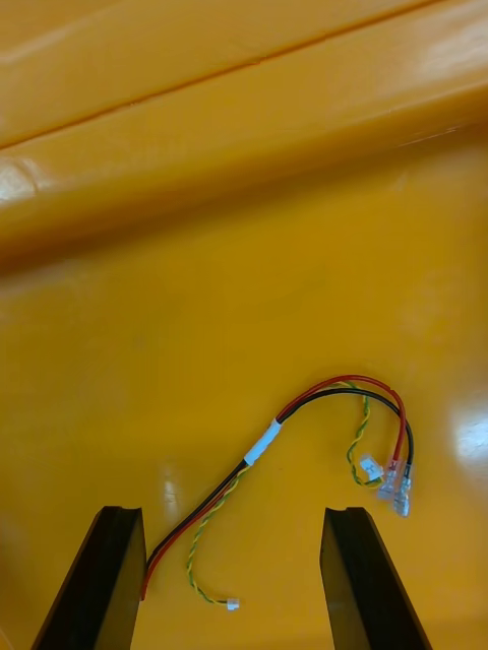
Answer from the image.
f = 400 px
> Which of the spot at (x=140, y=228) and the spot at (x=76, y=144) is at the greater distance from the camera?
spot at (x=140, y=228)
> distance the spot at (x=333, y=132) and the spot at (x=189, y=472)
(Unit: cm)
15.2
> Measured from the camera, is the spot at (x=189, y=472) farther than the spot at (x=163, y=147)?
yes
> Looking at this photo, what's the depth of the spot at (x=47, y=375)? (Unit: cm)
16.8
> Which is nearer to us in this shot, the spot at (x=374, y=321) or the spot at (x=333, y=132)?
spot at (x=333, y=132)
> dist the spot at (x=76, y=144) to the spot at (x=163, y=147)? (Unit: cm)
1.7
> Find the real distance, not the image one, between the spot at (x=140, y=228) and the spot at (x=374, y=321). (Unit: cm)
9.4
